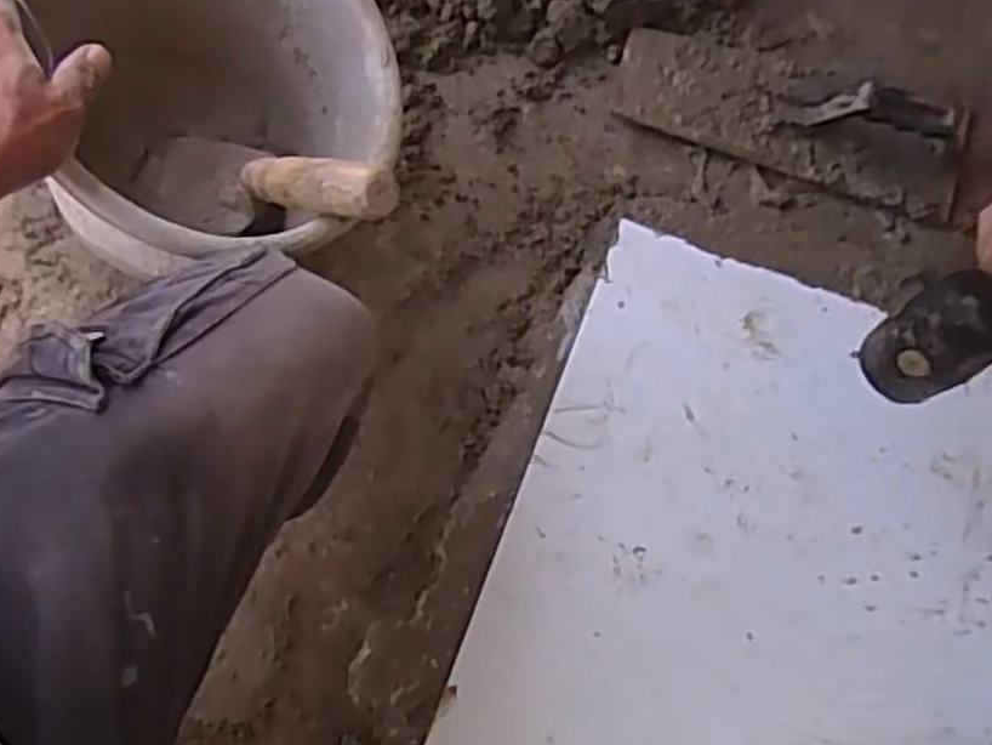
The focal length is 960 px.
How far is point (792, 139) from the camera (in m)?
0.78
